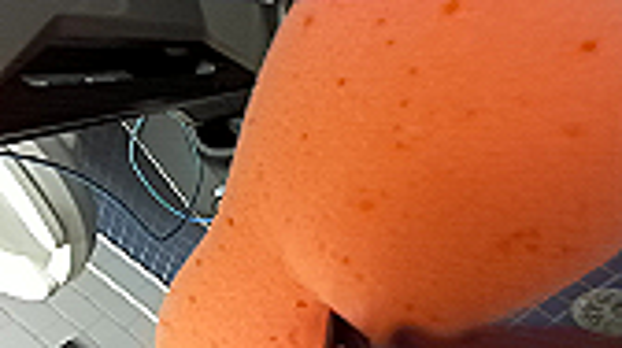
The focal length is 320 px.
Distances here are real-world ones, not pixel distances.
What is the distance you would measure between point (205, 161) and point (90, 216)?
27.4 centimetres

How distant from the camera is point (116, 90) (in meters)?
0.19

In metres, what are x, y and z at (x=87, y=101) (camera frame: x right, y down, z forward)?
(-0.118, -0.041, 0.176)

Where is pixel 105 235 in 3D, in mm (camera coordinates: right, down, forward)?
(-670, 198, 1097)

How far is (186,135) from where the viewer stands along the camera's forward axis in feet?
1.62

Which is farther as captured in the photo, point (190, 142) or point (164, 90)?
point (190, 142)

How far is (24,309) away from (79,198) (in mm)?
659

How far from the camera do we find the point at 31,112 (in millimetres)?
151

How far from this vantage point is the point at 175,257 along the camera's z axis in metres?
0.99

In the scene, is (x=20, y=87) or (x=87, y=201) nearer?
(x=20, y=87)

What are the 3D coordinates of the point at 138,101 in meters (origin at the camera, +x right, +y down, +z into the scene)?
(-0.104, -0.048, 0.206)

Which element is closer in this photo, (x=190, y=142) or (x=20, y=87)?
(x=20, y=87)

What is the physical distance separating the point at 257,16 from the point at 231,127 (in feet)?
0.62

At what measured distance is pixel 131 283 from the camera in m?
1.07

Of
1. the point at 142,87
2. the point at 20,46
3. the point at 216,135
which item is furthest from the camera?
the point at 216,135

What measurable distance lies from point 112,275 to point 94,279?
0.173 feet

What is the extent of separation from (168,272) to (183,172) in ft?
2.16

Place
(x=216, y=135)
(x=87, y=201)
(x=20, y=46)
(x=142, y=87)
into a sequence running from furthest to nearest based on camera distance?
(x=87, y=201), (x=216, y=135), (x=142, y=87), (x=20, y=46)

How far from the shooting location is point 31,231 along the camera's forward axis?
0.62 metres

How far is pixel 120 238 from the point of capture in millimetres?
1064

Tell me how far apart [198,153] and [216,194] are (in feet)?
0.23

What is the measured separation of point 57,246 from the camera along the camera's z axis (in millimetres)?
559

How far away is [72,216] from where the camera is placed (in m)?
0.56
